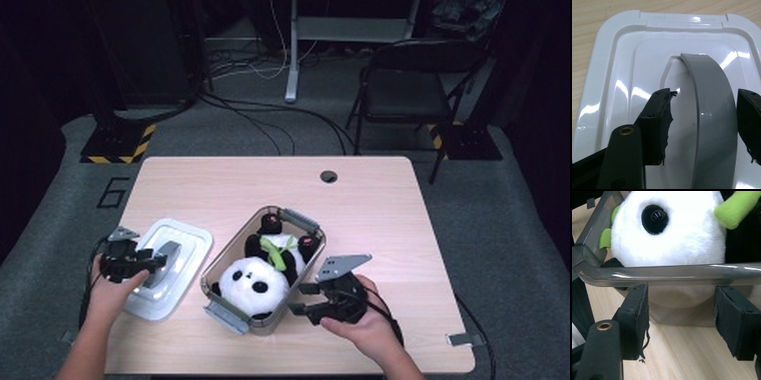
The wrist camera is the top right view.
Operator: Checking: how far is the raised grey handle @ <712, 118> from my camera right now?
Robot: 0.078 metres
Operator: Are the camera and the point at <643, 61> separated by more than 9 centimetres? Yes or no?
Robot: yes
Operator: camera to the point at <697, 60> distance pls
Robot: 0.101 metres
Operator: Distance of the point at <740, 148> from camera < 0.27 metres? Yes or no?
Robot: yes
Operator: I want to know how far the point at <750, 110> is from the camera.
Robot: 0.077 metres
